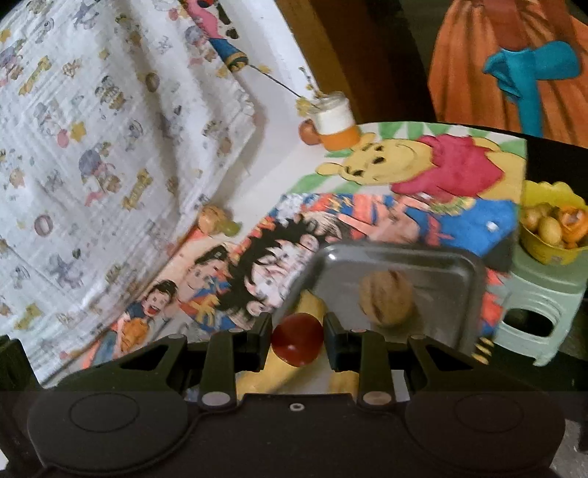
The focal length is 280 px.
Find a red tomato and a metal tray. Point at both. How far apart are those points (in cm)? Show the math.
Red tomato: pixel (297, 339), depth ≈ 12.6 cm
Metal tray: pixel (448, 279), depth ≈ 23.7 cm
Gap in the image plane ≈ 14.7 cm
Depth gap = 23.7 - 12.6 = 11.1 cm
Total distance = √(gap in the image plane² + depth gap²) = √(14.7² + 11.1²) = 18.4 cm
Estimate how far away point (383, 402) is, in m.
0.054
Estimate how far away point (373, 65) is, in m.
0.529
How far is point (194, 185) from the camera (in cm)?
46.4
